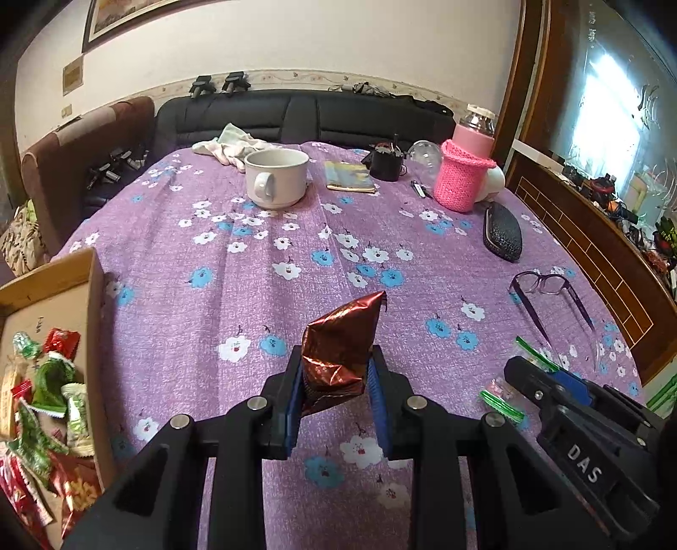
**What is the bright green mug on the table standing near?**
The mug is white, not green; it's near a crumpled white cloth.

**Could you figure out which of the black sofa at (296, 114) and the surface at (466, 142) is farther away?**
the black sofa at (296, 114)

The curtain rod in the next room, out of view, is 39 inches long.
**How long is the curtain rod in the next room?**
The curtain rod in the next room is 39 inches long.

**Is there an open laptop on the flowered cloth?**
No, there is no laptop on the cloth.

**How far does the camera sit from the surface at (282, 71)? A rough figure will do.**
113 cm

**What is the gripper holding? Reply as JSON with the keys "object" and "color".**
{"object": "shiny foil-wrapped item", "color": "reddish brown"}

